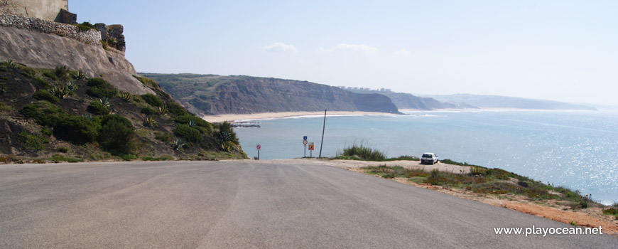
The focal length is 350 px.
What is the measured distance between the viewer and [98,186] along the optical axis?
961cm

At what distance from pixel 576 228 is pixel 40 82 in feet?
101

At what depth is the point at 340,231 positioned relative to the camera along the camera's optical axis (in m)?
6.15

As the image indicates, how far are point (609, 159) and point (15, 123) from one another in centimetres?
8922

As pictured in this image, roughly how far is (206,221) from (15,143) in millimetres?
16087

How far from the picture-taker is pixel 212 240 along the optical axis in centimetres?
542

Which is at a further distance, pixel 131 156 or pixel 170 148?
pixel 170 148

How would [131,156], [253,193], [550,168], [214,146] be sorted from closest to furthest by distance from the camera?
1. [253,193]
2. [131,156]
3. [214,146]
4. [550,168]

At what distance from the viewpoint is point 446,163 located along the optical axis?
38781 mm

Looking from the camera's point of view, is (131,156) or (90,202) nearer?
(90,202)

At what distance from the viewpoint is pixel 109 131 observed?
21.8 meters

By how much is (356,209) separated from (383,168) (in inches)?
655

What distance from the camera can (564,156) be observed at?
69.2 meters

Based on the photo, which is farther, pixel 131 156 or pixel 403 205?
pixel 131 156

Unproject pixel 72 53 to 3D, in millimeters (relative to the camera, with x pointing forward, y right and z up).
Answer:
(32344, -21957, 6551)

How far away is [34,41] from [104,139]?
51.8 feet

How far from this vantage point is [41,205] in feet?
22.8

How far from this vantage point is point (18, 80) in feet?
77.0

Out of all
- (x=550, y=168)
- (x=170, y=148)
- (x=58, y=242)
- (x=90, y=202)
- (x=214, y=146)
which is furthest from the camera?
(x=550, y=168)

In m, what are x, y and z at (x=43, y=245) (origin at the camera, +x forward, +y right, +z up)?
(4.79, -3.64, -1.66)

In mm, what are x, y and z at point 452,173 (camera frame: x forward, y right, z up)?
(21906, 8985, -3099)

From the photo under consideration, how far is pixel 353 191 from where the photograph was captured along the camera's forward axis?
11188mm

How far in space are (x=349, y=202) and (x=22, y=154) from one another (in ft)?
53.1
